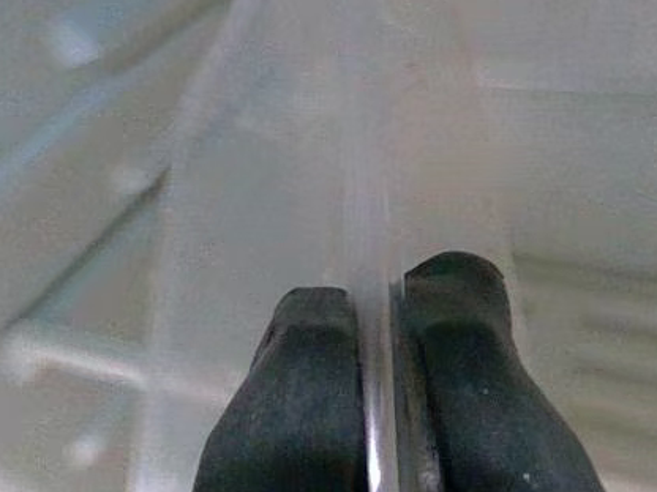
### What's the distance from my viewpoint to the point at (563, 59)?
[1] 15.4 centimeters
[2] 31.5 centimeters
[2]

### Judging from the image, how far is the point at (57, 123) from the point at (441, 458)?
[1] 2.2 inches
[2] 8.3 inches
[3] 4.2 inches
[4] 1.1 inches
[2]

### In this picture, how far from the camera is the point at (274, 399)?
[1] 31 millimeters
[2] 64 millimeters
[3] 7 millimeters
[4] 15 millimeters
[2]

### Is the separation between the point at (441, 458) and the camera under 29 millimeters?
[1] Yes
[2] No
[2]

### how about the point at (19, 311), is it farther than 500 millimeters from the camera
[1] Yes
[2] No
[2]

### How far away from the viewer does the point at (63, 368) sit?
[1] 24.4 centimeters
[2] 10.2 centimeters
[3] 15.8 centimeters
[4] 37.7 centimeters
[1]

